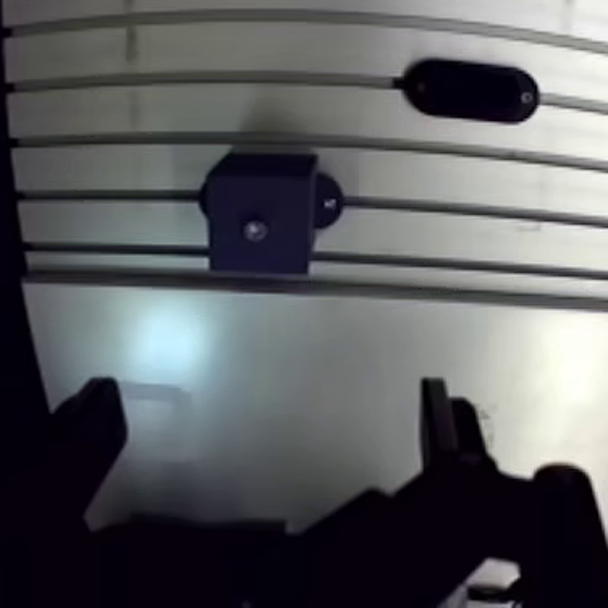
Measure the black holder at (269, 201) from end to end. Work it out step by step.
Physical span ≈ 9.0 cm
Edge pixels: (271, 156), (271, 274)
Apparent span = 274 - 156 = 118 px
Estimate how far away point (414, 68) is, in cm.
44.8
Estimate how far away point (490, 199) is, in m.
0.503
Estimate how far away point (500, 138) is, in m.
0.478
